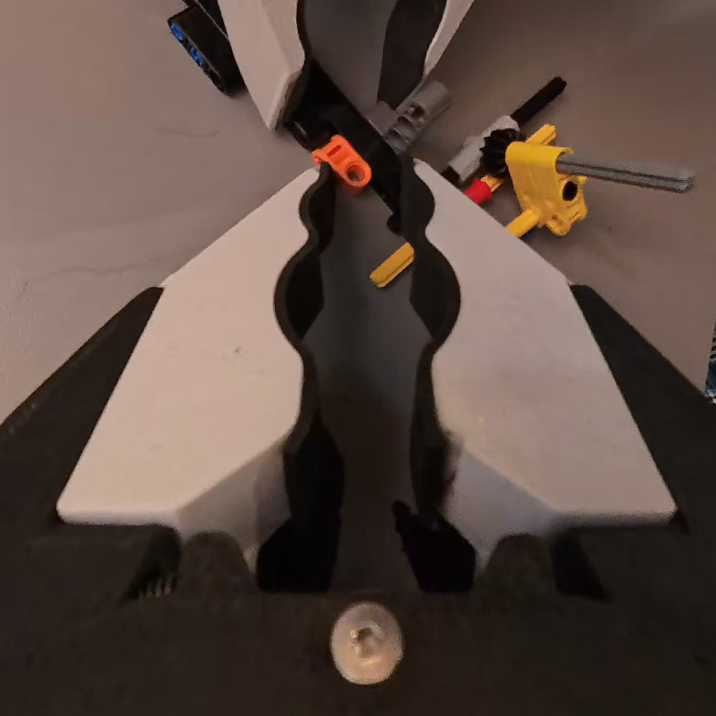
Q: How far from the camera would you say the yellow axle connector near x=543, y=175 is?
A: 13.8 cm
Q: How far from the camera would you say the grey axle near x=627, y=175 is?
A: 12.4 cm
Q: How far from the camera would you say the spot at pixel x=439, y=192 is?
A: 11.2 cm
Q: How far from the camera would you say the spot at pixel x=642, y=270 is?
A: 17.3 cm
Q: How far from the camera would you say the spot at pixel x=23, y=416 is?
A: 7.7 cm
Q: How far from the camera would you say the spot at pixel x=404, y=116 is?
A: 14.3 cm
